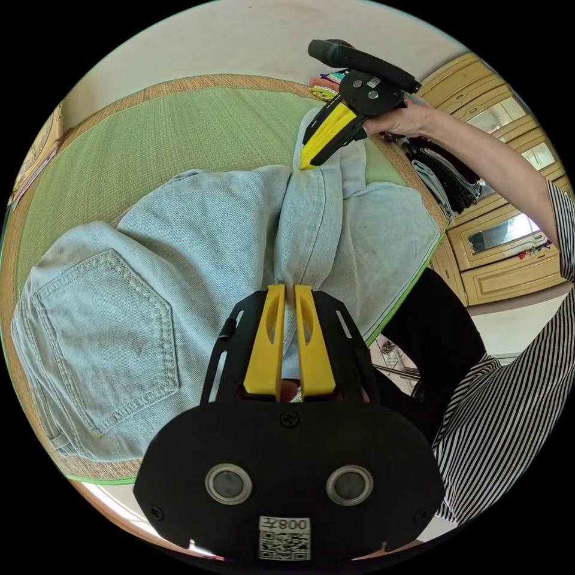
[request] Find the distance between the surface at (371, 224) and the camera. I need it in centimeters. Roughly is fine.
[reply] 34
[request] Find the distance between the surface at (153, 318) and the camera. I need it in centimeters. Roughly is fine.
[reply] 16
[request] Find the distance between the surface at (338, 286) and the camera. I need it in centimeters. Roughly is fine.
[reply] 26
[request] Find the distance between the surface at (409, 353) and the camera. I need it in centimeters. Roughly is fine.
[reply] 50
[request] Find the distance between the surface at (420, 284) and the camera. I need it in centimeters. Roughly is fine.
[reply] 43
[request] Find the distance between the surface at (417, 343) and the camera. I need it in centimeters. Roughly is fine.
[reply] 45
